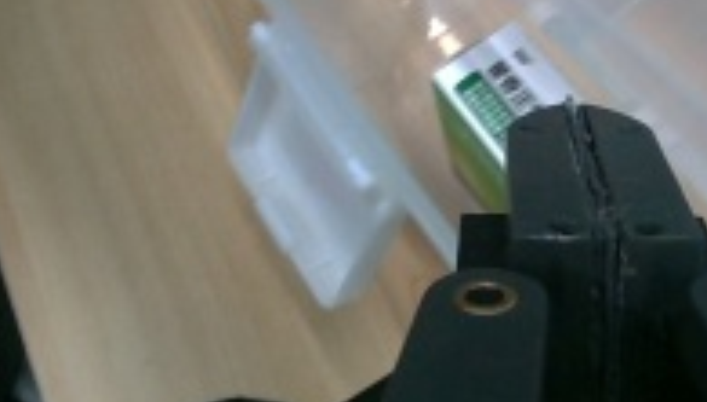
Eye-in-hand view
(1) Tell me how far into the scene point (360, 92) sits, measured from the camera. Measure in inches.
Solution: 12.8 inches
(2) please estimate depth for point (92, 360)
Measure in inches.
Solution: 12.1 inches
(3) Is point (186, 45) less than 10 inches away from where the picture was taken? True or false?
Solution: false
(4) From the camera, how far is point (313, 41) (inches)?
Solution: 8.7 inches
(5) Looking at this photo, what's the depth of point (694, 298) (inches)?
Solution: 2.8 inches
